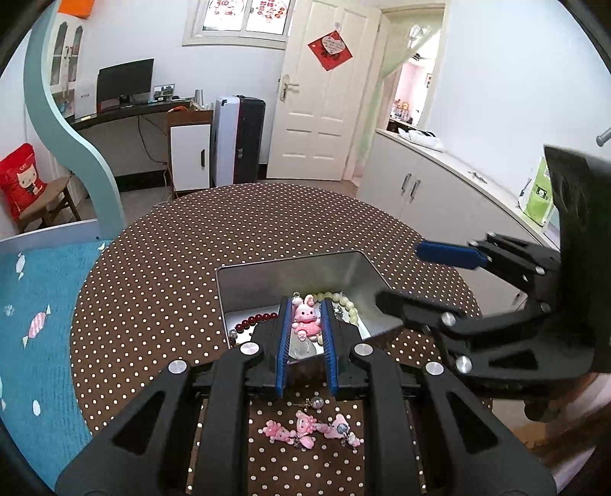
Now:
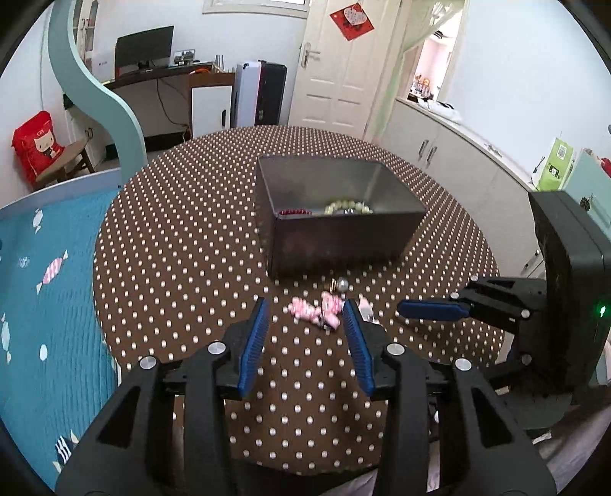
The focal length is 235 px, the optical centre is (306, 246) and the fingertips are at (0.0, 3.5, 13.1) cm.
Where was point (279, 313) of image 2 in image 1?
[254, 434]
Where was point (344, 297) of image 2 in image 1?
[319, 413]
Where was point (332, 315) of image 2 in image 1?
[307, 435]
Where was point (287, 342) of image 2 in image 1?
[265, 461]
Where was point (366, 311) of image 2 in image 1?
[341, 426]
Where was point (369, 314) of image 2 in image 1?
[345, 430]
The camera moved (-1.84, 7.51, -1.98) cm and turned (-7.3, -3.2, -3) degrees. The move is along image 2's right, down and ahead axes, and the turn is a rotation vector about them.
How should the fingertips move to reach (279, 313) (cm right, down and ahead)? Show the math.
Match in image 1: (254, 434)
Lens distortion: too large to triangulate
Depth ≈ 17.4 cm
Right of the camera ≈ -2.1 cm
Down from the camera ≈ 5.1 cm
From the fingertips = (right, down, depth) - fingertips = (-2.1, 5.1, 17.4) - (0.0, 3.5, 13.1) = (-2.1, 1.6, 4.3) cm
Between the fingers? no
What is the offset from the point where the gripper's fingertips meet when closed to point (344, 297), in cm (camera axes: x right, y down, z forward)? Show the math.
Match in image 1: (319, 413)
Lens distortion: too large to triangulate
Depth ≈ 19.6 cm
Right of the camera = (x - centre x) * depth / focal length = (344 - 306) * 19.6 / 235 = 3.2 cm
Down from the camera = (y - centre y) * depth / focal length = (297 - 246) * 19.6 / 235 = 4.3 cm
From the fingertips = (right, down, depth) - fingertips = (3.2, 4.3, 19.6) - (0.0, 3.5, 13.1) = (3.2, 0.8, 6.5) cm
Between the fingers? no
